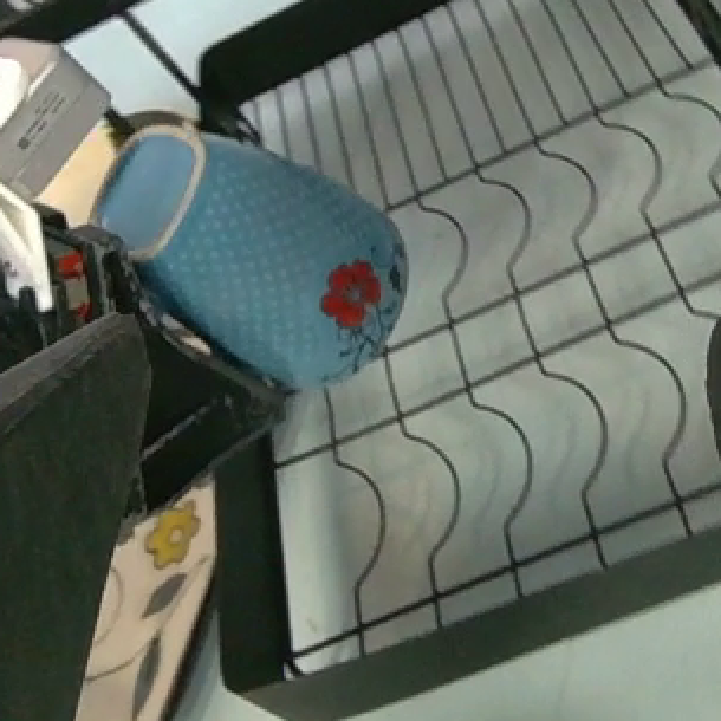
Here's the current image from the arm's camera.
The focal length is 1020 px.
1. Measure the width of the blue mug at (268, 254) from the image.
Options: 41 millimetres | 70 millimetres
70 millimetres
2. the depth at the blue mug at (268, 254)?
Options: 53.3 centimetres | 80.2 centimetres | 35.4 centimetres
35.4 centimetres
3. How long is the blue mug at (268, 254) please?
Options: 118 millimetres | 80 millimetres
118 millimetres
